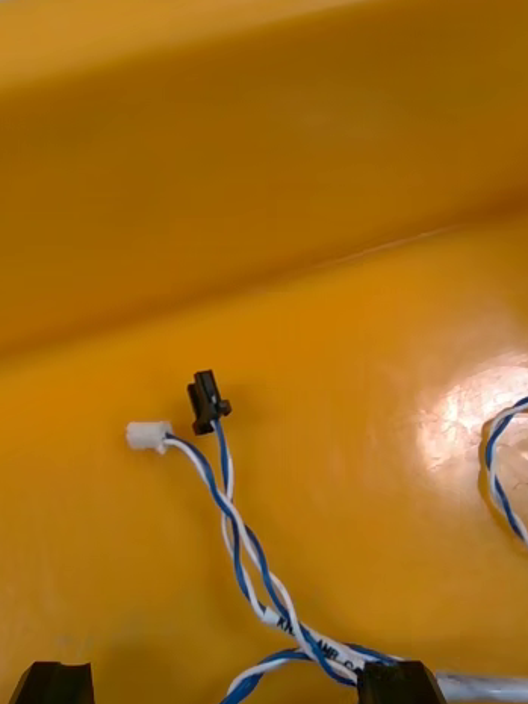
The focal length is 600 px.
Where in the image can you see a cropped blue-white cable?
(250,573)

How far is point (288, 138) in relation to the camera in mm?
102

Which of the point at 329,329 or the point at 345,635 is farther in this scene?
the point at 329,329

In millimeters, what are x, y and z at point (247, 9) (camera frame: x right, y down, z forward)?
(-2, -45, 81)

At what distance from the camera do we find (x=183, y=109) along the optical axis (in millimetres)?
89

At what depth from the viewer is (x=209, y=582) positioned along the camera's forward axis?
0.379ft

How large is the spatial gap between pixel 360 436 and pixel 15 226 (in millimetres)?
80

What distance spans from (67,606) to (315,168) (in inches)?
3.77

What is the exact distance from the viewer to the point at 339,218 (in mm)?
129

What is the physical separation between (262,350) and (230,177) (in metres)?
0.042

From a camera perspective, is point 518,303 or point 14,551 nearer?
point 14,551

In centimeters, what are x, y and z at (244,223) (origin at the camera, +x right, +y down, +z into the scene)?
(-0.4, -2.5, 11.8)

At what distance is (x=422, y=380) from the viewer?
135 mm

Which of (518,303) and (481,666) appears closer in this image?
(481,666)

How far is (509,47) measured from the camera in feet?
0.332

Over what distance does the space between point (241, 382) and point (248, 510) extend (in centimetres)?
2.8

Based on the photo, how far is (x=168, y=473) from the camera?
12.3 centimetres

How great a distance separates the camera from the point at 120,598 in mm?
113
